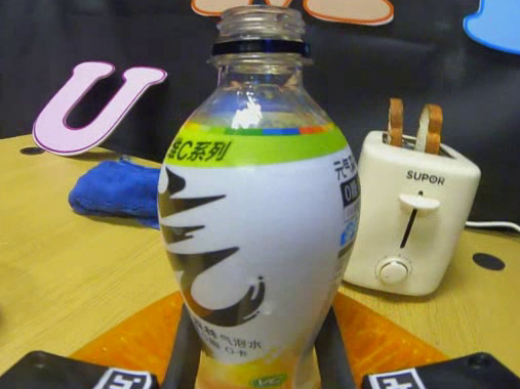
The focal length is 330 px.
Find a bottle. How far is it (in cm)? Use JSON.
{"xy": [260, 171], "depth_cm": 7.6}
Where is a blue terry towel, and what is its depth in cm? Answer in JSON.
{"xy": [114, 191], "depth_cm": 38.8}
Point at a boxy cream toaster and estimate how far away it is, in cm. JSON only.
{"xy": [420, 186], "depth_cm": 28.4}
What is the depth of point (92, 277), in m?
0.28
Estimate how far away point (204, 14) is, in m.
0.61
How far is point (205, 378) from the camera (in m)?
0.10
